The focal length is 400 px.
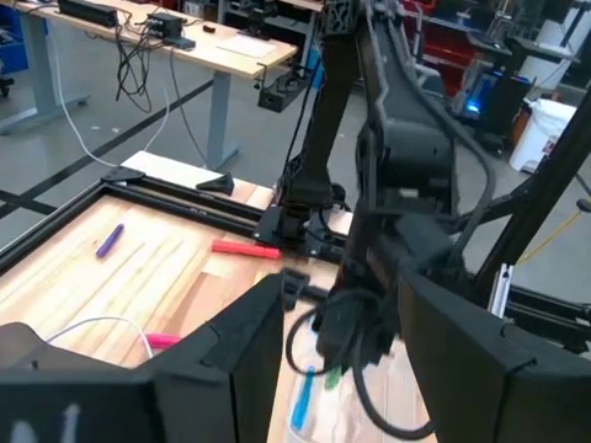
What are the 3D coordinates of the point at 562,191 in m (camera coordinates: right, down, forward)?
(0.393, -0.044, 0.570)

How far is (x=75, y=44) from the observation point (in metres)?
3.83

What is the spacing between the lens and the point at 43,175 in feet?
7.14

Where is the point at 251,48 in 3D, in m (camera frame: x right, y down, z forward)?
(-0.229, -0.912, 2.113)

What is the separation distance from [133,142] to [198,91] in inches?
42.67

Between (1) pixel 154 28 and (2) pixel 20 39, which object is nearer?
(1) pixel 154 28

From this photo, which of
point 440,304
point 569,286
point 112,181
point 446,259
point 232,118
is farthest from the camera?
point 232,118

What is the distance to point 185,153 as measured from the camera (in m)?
2.63

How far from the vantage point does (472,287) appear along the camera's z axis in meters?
0.72

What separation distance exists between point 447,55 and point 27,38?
3418mm

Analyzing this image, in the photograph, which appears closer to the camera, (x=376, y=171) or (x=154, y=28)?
(x=376, y=171)

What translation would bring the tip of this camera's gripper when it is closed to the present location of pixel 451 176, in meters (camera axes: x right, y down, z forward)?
(0.117, -0.058, 0.221)

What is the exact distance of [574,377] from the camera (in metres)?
0.05

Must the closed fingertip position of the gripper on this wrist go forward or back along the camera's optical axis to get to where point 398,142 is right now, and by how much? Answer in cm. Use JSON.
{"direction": "forward", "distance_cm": 20.4}

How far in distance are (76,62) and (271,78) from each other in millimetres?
2416

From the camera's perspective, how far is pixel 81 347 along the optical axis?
0.51 metres

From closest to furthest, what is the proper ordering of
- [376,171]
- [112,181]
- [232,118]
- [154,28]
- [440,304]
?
[440,304], [376,171], [112,181], [154,28], [232,118]

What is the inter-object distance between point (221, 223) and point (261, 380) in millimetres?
691

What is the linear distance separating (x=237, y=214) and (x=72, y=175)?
6.021 feet

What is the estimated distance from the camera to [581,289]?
2338 mm

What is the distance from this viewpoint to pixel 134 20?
1.96 m

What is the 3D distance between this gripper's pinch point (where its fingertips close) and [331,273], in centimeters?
61.6

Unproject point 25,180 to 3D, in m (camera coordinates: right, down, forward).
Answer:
(-1.412, -0.215, 2.114)

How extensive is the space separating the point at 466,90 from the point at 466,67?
25.2cm

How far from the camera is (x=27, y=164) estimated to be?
2.23 m

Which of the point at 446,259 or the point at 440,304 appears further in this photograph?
the point at 446,259

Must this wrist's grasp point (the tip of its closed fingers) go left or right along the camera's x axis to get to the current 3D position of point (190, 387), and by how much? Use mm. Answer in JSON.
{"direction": "left", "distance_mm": 25}
